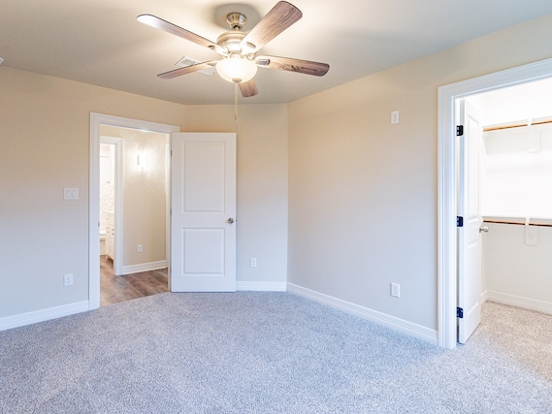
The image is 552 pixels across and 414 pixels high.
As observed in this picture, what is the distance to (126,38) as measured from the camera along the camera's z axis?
2.15 metres

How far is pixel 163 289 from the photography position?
387cm

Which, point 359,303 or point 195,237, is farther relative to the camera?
point 195,237

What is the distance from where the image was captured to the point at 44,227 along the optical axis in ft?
9.35

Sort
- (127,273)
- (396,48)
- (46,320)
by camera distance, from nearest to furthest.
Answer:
(396,48), (46,320), (127,273)

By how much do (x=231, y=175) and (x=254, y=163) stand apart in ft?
1.14

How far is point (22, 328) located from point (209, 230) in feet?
6.51

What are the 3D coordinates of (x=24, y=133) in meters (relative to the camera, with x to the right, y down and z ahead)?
(-2.33, -0.68, 2.72)

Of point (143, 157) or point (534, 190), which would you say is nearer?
point (534, 190)

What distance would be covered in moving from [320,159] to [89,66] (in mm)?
2395

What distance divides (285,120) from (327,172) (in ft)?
3.16

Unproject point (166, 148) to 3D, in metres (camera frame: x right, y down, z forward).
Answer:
(-1.82, -0.97, 4.93)

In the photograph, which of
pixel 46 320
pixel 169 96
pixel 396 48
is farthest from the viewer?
pixel 169 96

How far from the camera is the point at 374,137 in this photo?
2865mm

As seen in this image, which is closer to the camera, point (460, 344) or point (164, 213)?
point (460, 344)

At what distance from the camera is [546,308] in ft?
10.2

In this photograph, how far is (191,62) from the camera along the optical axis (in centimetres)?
248

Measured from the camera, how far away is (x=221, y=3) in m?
1.77

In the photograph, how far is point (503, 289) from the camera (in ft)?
11.1

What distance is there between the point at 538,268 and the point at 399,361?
2120mm

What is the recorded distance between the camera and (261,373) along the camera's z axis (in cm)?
202

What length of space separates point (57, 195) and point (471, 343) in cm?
398

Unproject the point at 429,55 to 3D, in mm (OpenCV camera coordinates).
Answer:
(1251, -1239, 2479)
